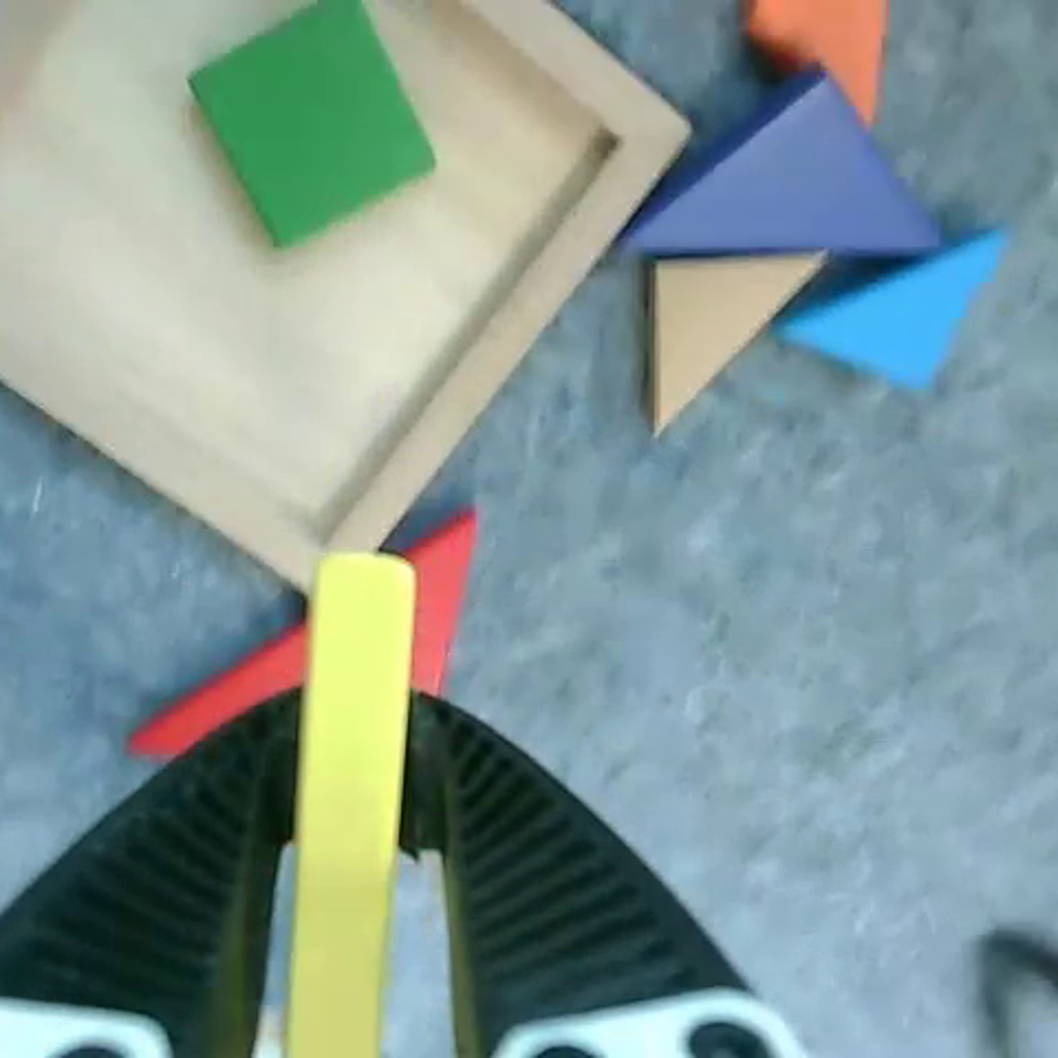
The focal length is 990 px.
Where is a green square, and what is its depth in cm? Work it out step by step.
Location: (305, 109)
Edge pixels: (232, 162), (395, 74)
Size in the image = sqrt((395 - 232)^2 + (162 - 74)^2) = 185 px
Actual size: about 3.4 cm
Depth = focal length * actual size / size in the image = 990 * 3.4 / 185 = 18.2 cm
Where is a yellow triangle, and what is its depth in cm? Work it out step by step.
Location: (713, 303)
Edge pixels: (656, 262), (743, 346)
Size in the image = sqrt((743 - 656)^2 + (346 - 262)^2) = 121 px
Actual size: about 2.5 cm
Depth = focal length * actual size / size in the image = 990 * 2.5 / 121 = 20.5 cm
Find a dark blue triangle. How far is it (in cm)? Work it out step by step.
Location: (801, 181)
Edge pixels: (782, 251), (784, 84)
Size in the image = sqrt((784 - 782)^2 + (251 - 84)^2) = 167 px
Actual size: about 3.0 cm
Depth = focal length * actual size / size in the image = 990 * 3.0 / 167 = 17.8 cm
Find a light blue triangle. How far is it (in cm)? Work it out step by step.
Location: (893, 325)
Edge pixels: (887, 275), (931, 379)
Size in the image = sqrt((931 - 887)^2 + (379 - 275)^2) = 113 px
Actual size: about 2.4 cm
Depth = focal length * actual size / size in the image = 990 * 2.4 / 113 = 21.0 cm
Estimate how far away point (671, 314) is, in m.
0.20
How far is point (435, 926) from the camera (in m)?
0.25
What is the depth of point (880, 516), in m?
0.22
